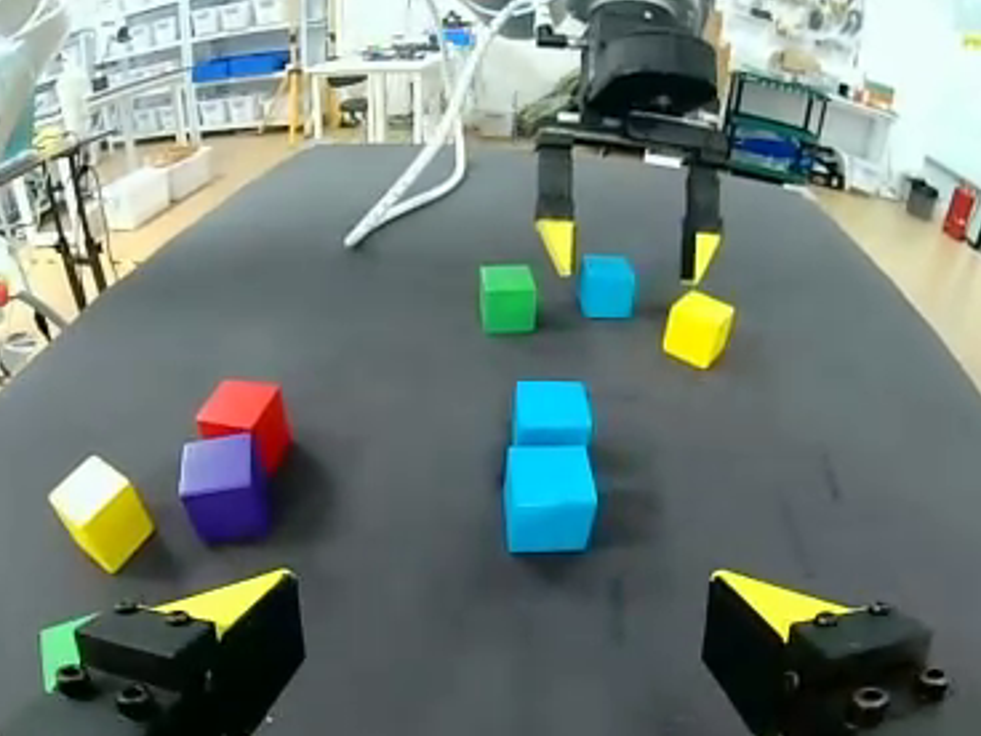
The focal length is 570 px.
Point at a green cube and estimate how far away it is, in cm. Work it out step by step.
Pixel: (510, 284)
Opposite edges: (509, 265), (509, 332)
Size in the image = 332 - 265 = 67 px
True size ≈ 4.0 cm
Distance = focal length · true size / size in the image = 570 · 4.0 / 67 = 34.0 cm
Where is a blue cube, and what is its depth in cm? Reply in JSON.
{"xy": [545, 497], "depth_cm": 19.6}
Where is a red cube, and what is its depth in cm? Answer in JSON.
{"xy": [243, 404], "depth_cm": 22.1}
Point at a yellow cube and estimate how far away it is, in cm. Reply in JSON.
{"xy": [99, 508], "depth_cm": 16.5}
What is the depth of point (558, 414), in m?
0.232
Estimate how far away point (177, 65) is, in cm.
360.4
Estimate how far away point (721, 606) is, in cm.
9.7
